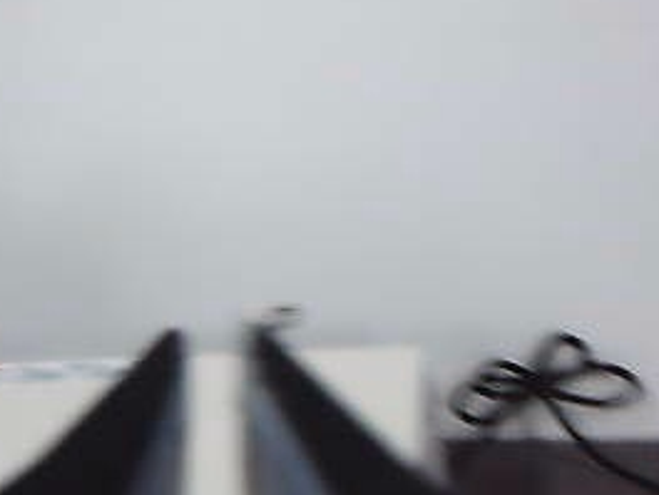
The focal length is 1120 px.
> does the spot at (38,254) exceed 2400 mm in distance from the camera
no
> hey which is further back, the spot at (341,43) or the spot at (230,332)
The spot at (230,332) is the farther one.
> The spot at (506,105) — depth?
I'd say 879 mm.
